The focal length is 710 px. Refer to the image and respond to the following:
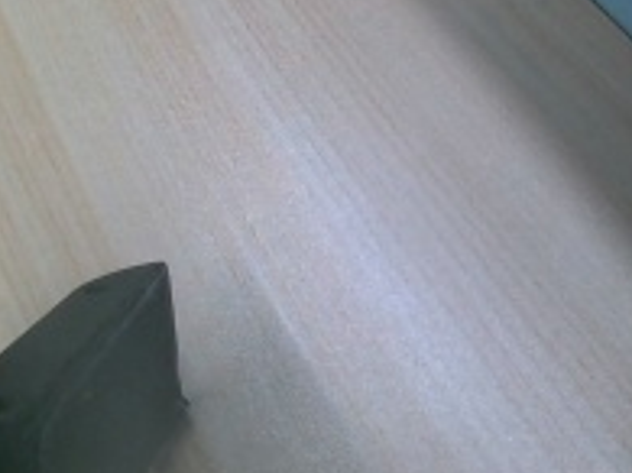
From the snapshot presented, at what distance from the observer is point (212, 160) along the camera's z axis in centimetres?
12.7

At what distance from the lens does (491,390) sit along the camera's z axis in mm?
100

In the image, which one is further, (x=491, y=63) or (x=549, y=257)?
(x=491, y=63)

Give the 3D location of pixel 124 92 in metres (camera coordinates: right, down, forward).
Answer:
(-0.035, -0.027, 0.137)

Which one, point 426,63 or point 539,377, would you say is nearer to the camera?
point 539,377

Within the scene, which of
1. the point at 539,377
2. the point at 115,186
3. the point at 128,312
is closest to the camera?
the point at 128,312

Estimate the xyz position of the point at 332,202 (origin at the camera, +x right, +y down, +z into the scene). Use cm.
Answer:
(0.3, -0.6, 12.0)

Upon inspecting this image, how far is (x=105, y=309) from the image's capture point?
8.1cm

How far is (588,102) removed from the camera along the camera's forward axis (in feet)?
0.410

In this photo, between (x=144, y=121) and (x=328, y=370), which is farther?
(x=144, y=121)

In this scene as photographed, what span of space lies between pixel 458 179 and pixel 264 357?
4.4 cm

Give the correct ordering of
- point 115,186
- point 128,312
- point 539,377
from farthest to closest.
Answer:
1. point 115,186
2. point 539,377
3. point 128,312

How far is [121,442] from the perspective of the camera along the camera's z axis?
0.255 ft

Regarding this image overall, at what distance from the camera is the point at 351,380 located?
0.104 metres

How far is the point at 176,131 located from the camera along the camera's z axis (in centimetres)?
13.1

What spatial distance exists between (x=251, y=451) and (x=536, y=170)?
6.6cm

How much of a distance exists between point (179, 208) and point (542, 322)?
0.063 meters

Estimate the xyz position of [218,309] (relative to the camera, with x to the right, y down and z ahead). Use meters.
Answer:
(-0.015, 0.011, 0.112)

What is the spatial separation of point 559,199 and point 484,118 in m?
0.021

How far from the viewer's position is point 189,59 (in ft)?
0.460

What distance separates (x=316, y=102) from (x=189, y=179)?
27 millimetres

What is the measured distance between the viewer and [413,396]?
101 millimetres
